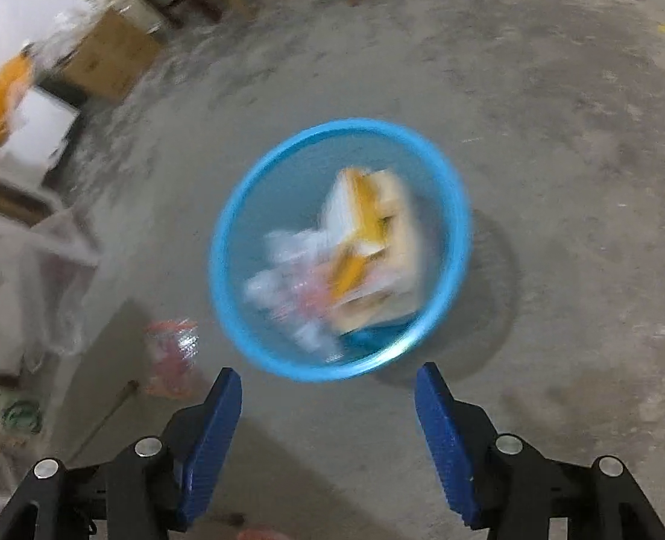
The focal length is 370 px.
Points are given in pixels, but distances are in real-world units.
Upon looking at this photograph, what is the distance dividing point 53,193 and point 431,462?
4.906 ft

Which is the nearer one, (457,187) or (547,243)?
(457,187)

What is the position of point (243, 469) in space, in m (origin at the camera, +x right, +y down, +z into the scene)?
(-0.139, 0.313, 0.513)

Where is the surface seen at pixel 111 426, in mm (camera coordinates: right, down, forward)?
(-496, 348, 672)

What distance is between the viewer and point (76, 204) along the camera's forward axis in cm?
102.0

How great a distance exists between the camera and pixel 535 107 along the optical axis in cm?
46.3

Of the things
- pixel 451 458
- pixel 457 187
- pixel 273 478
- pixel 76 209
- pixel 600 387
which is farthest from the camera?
pixel 76 209

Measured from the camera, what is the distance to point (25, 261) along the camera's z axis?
2.765ft

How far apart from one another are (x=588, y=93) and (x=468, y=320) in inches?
16.20

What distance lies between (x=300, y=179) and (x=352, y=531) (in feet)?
1.515

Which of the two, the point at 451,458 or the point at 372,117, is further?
the point at 372,117

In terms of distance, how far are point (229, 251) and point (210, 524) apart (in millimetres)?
496

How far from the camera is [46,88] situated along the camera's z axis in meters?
1.040

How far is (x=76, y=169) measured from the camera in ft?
3.640

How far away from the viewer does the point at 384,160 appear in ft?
1.123

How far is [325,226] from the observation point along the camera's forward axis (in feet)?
1.238

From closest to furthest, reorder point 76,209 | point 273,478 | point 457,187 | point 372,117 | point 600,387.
point 457,187
point 600,387
point 273,478
point 372,117
point 76,209

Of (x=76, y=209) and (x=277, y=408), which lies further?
(x=76, y=209)

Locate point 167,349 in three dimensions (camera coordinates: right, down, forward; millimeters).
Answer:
(-314, 149, 645)

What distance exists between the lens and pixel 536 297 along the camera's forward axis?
1.332 ft

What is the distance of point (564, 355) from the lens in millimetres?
373

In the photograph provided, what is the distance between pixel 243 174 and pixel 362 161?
0.378 meters

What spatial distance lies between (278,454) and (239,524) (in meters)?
0.161
